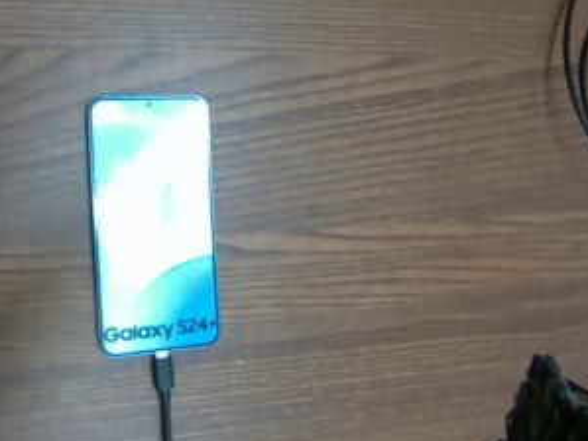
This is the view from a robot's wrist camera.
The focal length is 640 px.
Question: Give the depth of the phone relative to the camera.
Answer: 39.9 cm

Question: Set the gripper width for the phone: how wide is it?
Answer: 7.4 cm

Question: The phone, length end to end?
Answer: 15.6 cm

